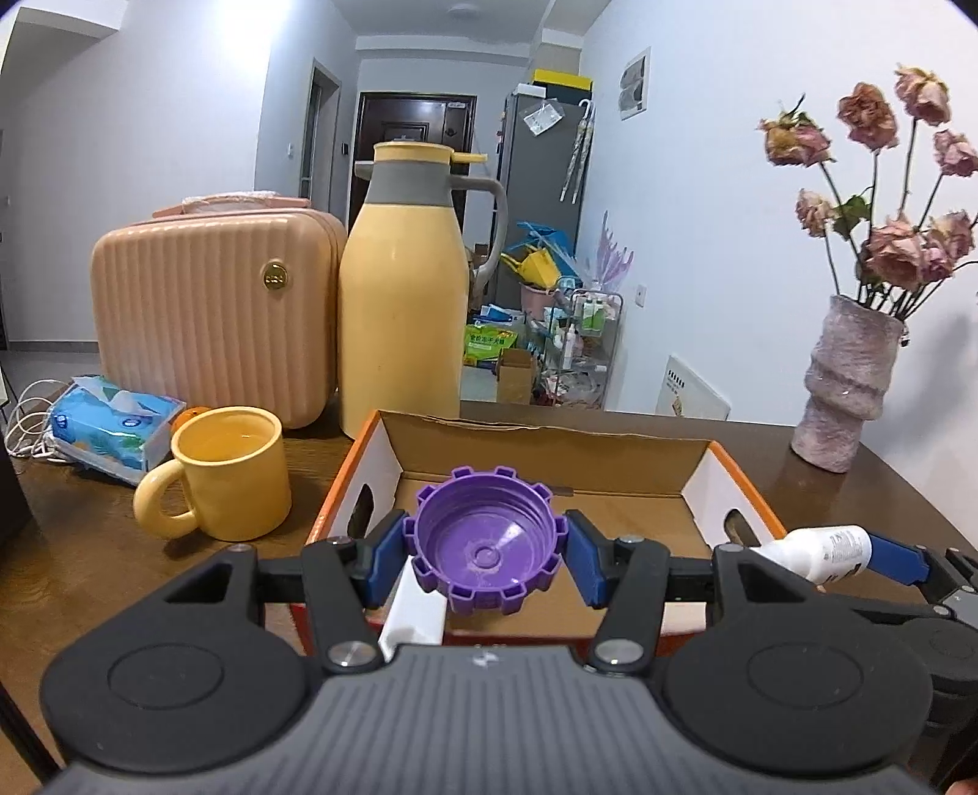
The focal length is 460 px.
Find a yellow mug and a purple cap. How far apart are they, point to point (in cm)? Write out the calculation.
Yellow mug: pixel (208, 448), depth ≈ 34.4 cm
Purple cap: pixel (483, 536), depth ≈ 15.1 cm
Difference in the image plane ≈ 24.2 cm
Depth difference = 34.4 - 15.1 = 19.3 cm
Straight-line distance = sqrt(difference in the image plane^2 + depth difference^2) = sqrt(24.2^2 + 19.3^2) = 31.0 cm
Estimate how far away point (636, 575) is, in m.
0.088
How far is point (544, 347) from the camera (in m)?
2.369
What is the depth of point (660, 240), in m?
1.610
